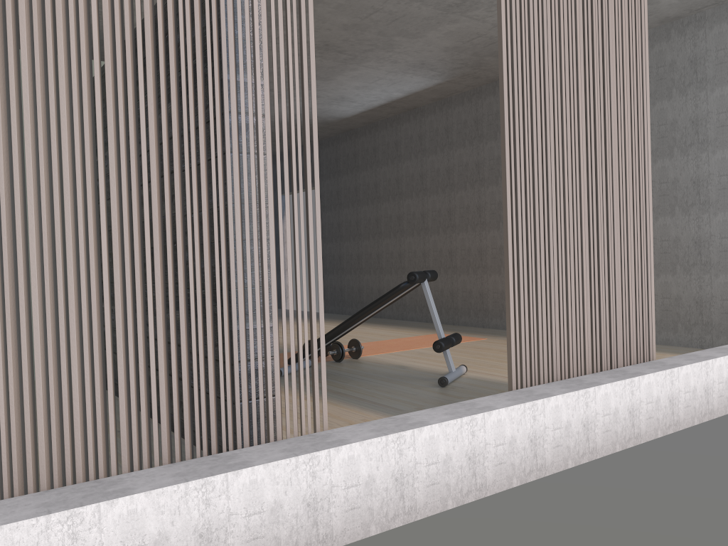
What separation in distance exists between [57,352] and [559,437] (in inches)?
74.3

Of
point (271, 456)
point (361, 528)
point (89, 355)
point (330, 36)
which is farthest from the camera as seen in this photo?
point (330, 36)

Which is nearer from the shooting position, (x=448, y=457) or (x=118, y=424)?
(x=448, y=457)

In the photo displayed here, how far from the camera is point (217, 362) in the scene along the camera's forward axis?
2.65 meters

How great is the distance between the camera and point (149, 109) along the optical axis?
6.00ft

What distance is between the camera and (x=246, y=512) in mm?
1774

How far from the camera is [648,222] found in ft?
10.8

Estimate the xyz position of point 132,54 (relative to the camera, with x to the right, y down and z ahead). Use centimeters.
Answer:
(-67, -63, 182)

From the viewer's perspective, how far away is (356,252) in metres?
9.37

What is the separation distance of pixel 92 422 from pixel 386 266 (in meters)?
7.13

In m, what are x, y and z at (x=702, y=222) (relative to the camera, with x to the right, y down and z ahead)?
(2.79, -0.41, 5.21)

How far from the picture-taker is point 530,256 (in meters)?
2.77

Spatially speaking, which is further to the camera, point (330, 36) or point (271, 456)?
point (330, 36)

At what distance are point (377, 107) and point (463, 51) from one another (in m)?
2.22

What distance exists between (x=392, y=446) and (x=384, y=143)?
705cm

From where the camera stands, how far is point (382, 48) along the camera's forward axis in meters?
5.78

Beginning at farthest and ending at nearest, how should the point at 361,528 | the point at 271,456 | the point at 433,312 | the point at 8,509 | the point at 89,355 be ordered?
the point at 433,312 > the point at 361,528 > the point at 271,456 > the point at 89,355 > the point at 8,509

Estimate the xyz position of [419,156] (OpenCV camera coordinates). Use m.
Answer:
(0.71, -1.50, 8.11)

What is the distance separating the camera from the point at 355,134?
30.4ft

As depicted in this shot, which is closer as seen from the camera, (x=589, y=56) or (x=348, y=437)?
(x=348, y=437)

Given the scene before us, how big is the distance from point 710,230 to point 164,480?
4911 mm

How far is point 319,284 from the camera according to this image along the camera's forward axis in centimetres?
216

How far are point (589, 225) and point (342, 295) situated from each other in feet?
22.6
